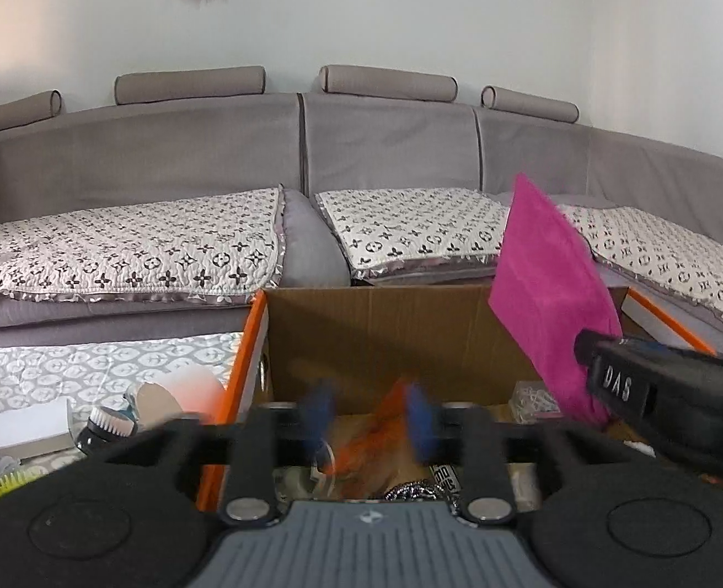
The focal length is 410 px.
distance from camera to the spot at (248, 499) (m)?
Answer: approx. 0.062 m
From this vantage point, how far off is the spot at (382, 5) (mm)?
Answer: approx. 1133 mm
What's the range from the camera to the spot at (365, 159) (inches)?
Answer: approx. 49.5 in
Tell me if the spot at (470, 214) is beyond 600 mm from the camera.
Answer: yes
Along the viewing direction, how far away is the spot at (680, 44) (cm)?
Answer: approx. 91.5 cm
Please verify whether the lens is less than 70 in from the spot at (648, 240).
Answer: yes
